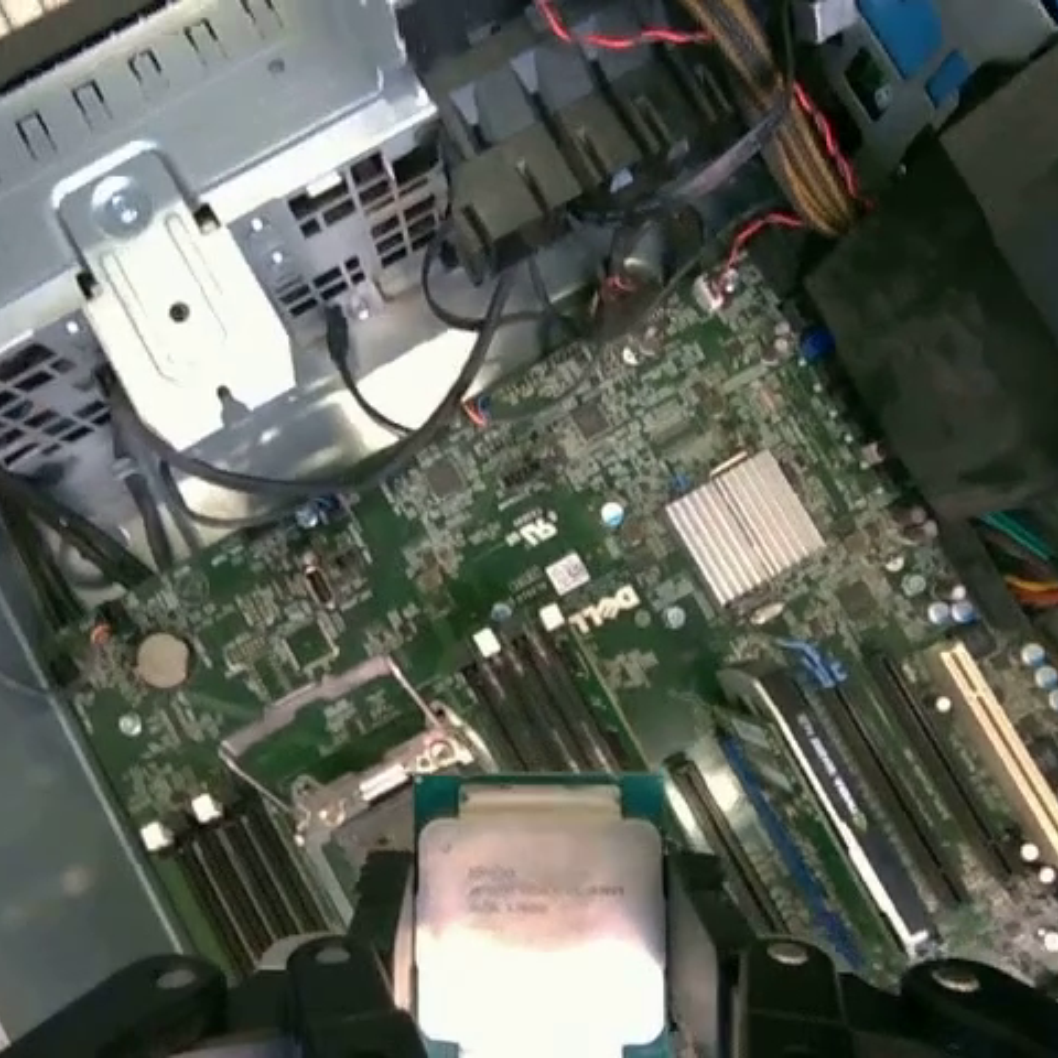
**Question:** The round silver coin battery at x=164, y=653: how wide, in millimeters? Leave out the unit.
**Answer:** 21

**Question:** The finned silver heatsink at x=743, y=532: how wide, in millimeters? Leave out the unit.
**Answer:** 43

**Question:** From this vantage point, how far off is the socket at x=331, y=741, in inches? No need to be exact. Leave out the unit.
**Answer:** 13

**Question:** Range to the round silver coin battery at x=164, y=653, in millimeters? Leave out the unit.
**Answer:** 319

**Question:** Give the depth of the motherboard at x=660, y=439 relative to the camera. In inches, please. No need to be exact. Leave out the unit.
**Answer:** 13

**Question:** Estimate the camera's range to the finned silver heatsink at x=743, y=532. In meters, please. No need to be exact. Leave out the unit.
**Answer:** 0.32

